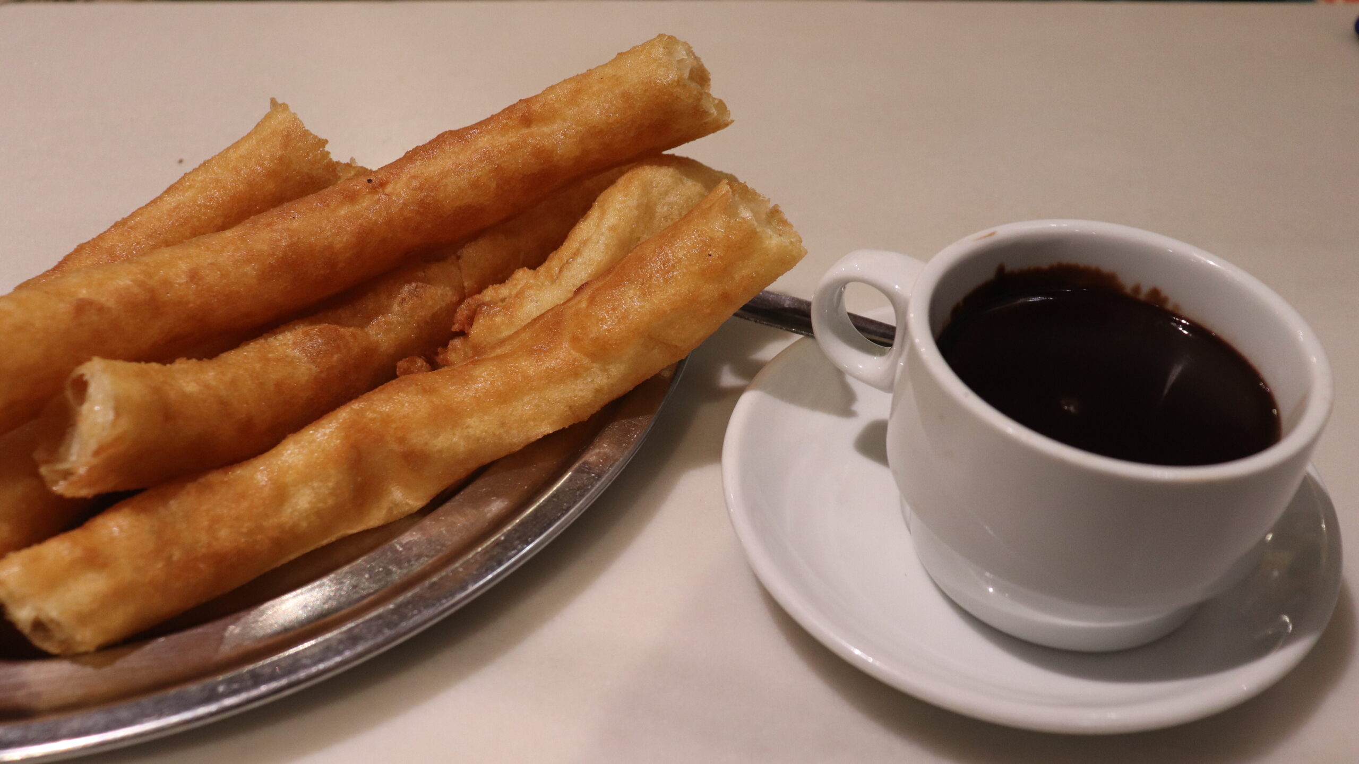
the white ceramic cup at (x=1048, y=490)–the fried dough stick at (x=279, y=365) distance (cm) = 18
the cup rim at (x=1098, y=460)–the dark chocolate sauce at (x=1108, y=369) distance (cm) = 5
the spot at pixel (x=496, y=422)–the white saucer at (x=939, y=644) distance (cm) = 12
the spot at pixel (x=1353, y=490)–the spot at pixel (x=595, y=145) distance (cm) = 23
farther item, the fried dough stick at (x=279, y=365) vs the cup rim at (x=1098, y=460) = fried dough stick
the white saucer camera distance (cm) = 27
